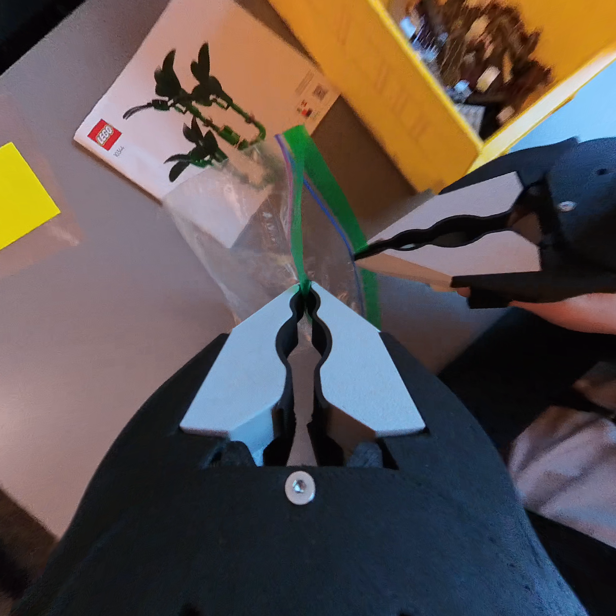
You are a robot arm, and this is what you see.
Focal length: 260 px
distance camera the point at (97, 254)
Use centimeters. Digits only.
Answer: 25.2
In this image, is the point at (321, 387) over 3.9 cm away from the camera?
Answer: Yes.
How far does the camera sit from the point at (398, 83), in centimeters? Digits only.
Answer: 18.5
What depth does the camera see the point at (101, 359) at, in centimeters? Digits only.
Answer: 25.7
